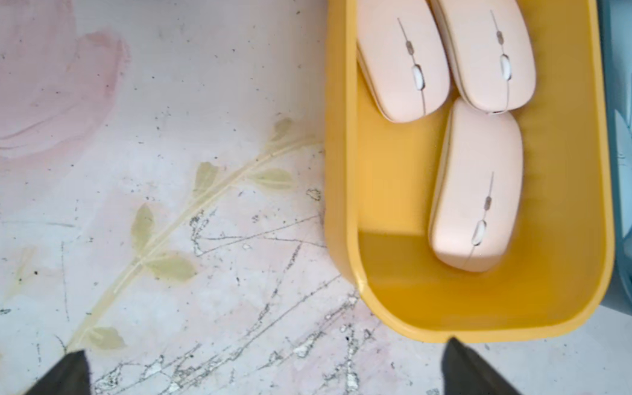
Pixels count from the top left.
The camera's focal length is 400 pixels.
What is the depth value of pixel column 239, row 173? 0.248 m or so.
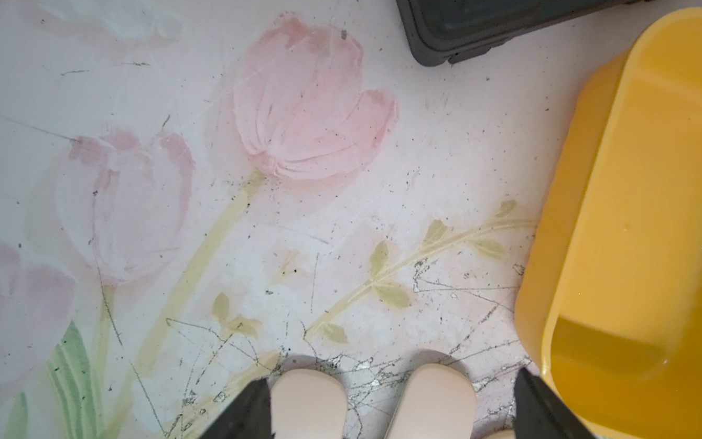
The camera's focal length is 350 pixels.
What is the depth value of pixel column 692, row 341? 0.241 m or so.
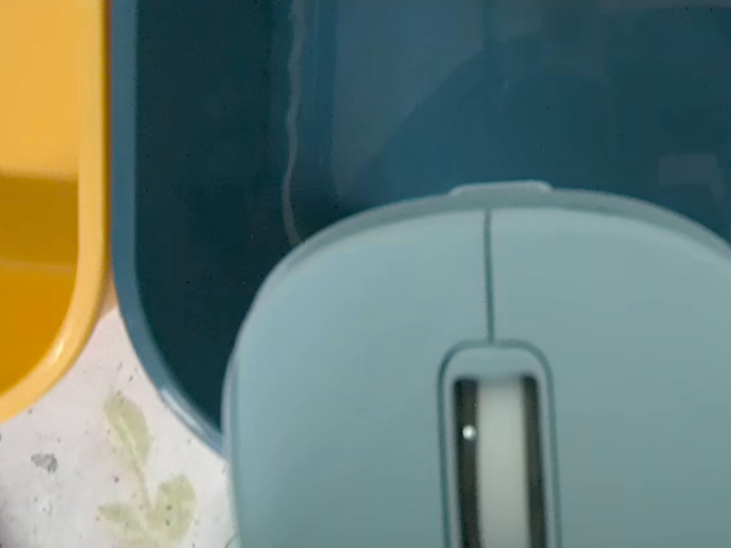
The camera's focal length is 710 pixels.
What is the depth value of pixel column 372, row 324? 0.071 m or so.
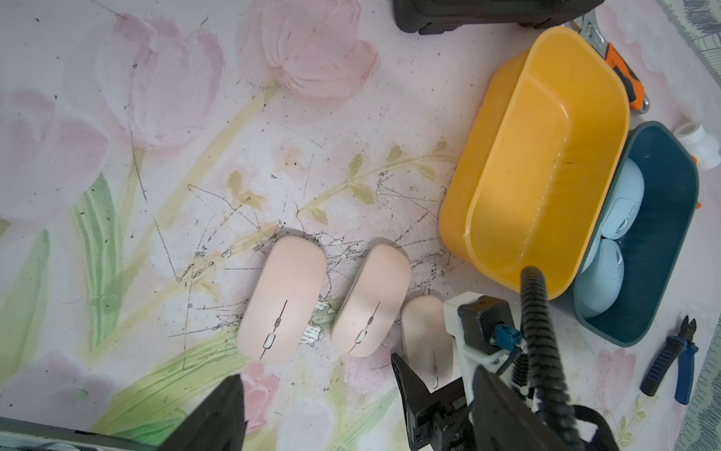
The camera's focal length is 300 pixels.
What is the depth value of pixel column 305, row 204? 0.286 m or so.
